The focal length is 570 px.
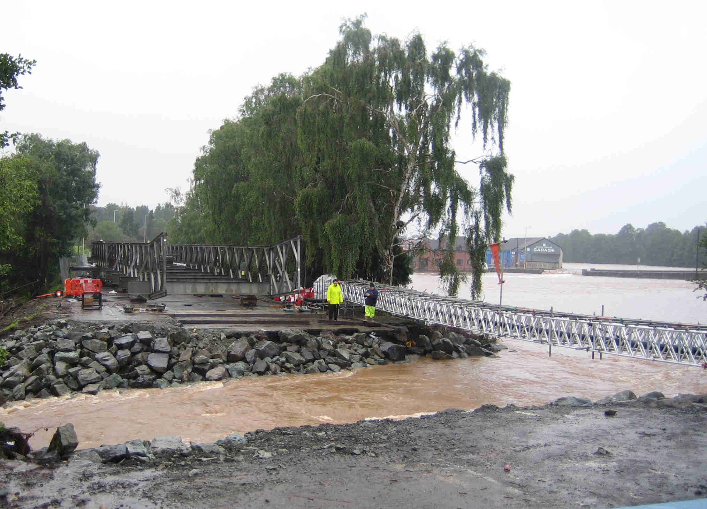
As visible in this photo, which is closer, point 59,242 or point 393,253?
point 393,253

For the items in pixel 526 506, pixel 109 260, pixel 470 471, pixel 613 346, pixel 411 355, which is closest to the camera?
pixel 526 506

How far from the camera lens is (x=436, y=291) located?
45.1m

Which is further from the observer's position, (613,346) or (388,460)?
(613,346)

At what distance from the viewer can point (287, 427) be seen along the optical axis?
418 inches

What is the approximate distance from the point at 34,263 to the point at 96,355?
2939 centimetres

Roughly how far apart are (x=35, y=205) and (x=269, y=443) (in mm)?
36472

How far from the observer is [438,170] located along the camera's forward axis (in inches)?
1006

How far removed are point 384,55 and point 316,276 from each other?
41.9 ft

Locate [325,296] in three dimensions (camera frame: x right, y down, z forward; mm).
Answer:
(-1578, 2412, 32406)

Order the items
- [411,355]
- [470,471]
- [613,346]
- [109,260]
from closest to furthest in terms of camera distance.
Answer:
[470,471] → [613,346] → [411,355] → [109,260]

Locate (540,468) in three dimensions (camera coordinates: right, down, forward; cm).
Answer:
(260, 296, 789)

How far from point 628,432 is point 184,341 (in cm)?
1318

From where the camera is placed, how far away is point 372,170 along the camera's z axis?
83.1 ft

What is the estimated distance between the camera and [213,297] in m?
33.1

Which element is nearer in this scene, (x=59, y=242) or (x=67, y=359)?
(x=67, y=359)

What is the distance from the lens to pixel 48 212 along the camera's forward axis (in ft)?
135

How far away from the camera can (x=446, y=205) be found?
26.4 metres

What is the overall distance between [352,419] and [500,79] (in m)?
19.4

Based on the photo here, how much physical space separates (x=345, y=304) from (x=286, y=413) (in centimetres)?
1279

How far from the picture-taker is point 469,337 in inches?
1095

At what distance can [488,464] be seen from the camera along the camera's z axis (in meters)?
8.05

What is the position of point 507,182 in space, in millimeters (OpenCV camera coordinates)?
(7175, -3340, 26531)
